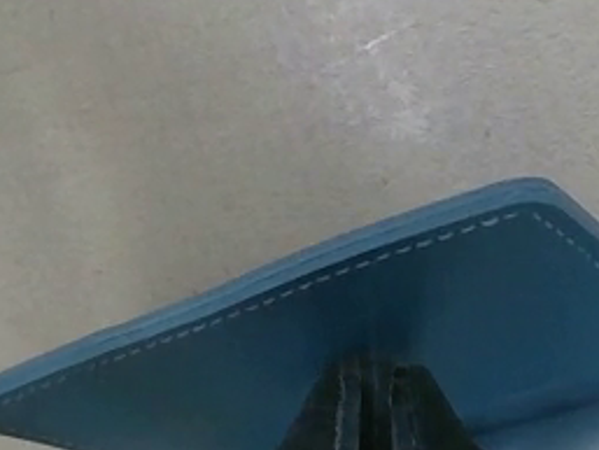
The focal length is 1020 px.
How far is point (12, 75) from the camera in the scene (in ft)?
0.825

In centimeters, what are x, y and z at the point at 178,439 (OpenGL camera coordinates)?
(-1.9, -3.5, -17.2)

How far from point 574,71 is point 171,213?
0.096 meters

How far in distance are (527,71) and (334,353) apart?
6.9 centimetres

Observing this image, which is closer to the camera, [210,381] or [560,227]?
[560,227]

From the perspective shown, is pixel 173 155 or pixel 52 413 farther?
pixel 173 155

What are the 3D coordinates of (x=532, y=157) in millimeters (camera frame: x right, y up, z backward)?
(43, 13, -184)

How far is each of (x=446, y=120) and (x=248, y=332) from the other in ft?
0.240

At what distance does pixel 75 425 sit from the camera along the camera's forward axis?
6.36 inches

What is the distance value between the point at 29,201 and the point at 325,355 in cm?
12.7

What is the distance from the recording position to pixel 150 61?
229 millimetres

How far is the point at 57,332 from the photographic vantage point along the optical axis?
0.820 feet

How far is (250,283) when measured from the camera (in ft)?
0.425

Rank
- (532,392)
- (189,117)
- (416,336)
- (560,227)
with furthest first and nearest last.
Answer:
(189,117)
(532,392)
(416,336)
(560,227)

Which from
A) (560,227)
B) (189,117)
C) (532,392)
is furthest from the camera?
(189,117)

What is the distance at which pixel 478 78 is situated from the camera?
189mm

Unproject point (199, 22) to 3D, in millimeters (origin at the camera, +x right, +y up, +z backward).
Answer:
(-21, 44, -221)

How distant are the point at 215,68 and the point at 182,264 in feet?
0.144

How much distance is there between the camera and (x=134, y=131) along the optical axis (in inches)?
9.18

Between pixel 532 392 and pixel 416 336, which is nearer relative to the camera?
pixel 416 336

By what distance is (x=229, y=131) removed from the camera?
0.719 feet

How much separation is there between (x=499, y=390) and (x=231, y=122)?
85 millimetres

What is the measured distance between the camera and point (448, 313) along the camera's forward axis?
14.0cm
